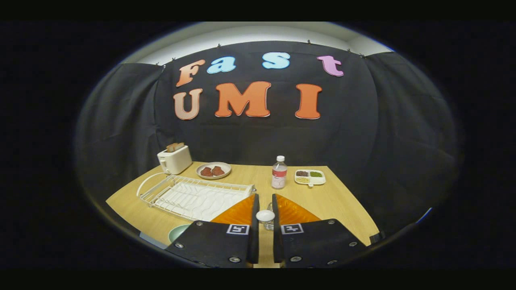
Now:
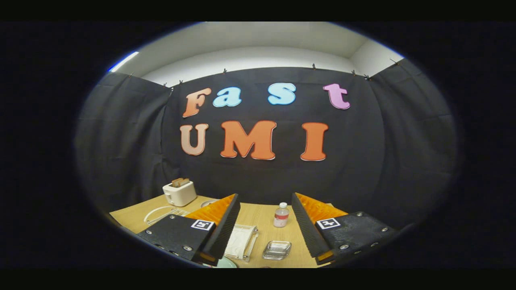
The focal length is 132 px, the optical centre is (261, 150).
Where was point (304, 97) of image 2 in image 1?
[298, 63]
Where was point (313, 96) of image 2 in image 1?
[307, 63]
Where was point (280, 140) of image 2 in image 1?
[274, 98]
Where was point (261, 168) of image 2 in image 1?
[255, 126]
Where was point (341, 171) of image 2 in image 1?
[335, 132]
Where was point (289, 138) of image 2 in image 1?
[283, 97]
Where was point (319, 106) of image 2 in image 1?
[313, 72]
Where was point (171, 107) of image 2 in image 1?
[164, 80]
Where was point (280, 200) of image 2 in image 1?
[276, 159]
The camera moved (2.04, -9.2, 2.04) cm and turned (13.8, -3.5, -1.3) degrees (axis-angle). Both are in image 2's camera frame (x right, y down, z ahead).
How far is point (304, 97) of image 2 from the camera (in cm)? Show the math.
Same point in image 1: (298, 63)
Lens distortion: too large to triangulate
Estimated depth ≈ 70.3 cm
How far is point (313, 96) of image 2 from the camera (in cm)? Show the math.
Same point in image 1: (307, 63)
Lens distortion: too large to triangulate
Estimated depth ≈ 69.4 cm
